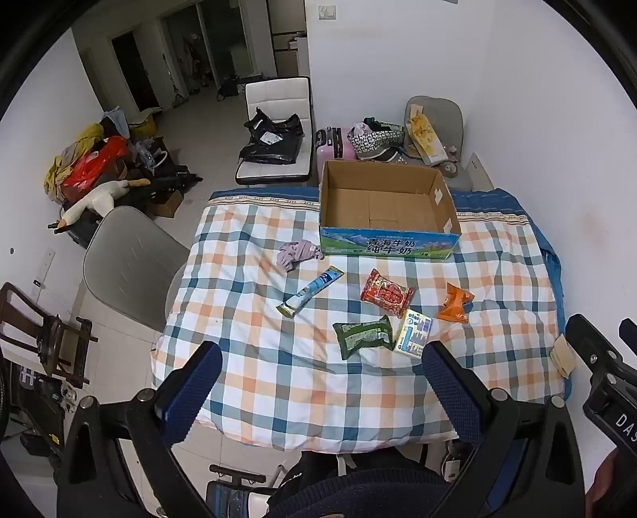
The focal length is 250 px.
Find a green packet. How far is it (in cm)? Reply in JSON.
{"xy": [364, 334], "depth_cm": 48.0}
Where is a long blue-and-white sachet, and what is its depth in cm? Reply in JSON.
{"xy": [311, 291], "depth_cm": 55.4}
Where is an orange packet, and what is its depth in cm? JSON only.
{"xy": [456, 303], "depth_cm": 49.9}
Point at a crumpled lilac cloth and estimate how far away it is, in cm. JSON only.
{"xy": [296, 254], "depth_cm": 60.6}
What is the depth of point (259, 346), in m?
0.505
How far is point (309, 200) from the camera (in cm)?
72.0
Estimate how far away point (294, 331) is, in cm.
52.4
